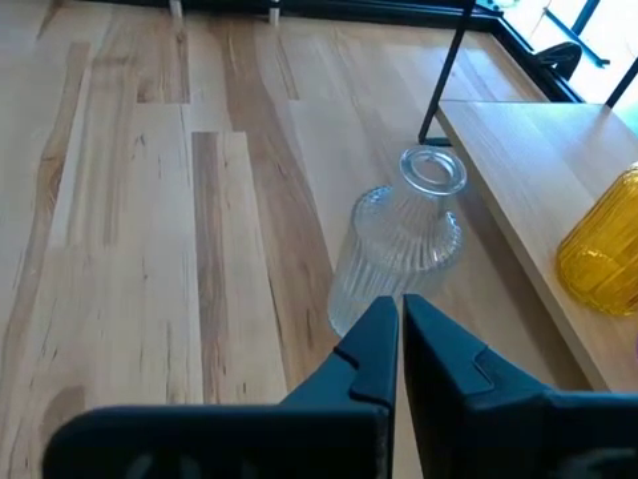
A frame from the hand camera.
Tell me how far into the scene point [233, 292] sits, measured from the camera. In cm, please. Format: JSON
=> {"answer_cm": 27.8}
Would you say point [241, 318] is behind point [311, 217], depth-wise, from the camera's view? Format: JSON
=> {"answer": false}
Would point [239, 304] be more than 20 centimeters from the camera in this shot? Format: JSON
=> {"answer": true}
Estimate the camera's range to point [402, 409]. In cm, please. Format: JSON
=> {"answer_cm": 24.5}
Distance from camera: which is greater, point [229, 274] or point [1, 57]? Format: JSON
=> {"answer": "point [1, 57]"}
